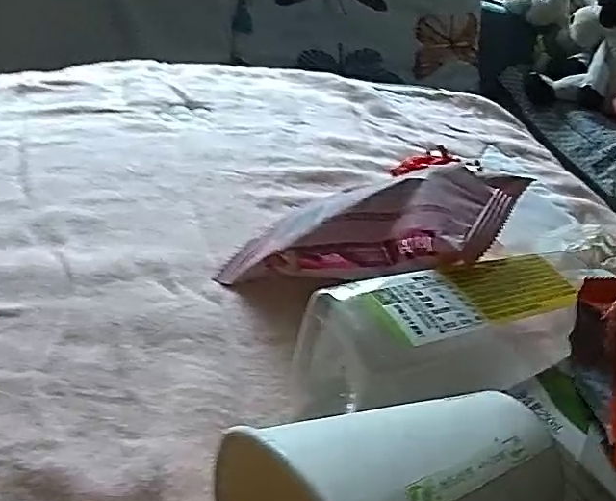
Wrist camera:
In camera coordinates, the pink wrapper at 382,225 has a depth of 0.235 meters.
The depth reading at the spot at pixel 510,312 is 0.197 meters.
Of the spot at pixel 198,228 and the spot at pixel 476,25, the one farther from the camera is the spot at pixel 476,25.
